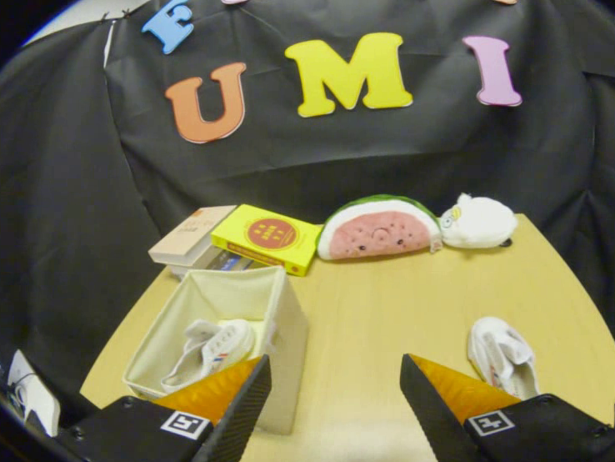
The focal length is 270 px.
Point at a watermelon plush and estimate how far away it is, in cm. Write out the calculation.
Position in the image: (384, 224)
Endpoints: (322, 229), (436, 221)
Size in pixels = sqrt((436 - 322)^2 + (229 - 221)^2) = 114 px
Actual size: about 27.4 cm
Distance from the camera = focal length * actual size / size in pixels = 270 * 27.4 / 114 = 64.9 cm
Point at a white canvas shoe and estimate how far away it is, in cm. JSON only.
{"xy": [498, 349], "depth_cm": 31.3}
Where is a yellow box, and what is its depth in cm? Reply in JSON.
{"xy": [262, 235], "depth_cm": 66.2}
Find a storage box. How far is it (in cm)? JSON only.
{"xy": [251, 295], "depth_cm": 44.6}
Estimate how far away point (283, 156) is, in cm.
84.2
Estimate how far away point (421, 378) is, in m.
0.113
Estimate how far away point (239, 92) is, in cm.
72.0
